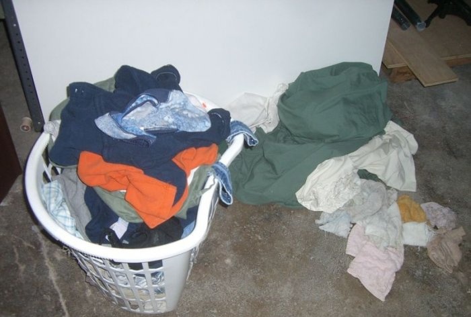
[request] How long is it, the light blue patterned cloth seen at (154,117)?
[reply] 0.9 ft end to end.
[request] length the crumpled white cloth seen at (369,158) please
[reply] 1.5 ft end to end.
[request] Grasp planning: width of the crumpled white cloth seen at (369,158)?
[reply] The crumpled white cloth seen at (369,158): about 0.7 ft.
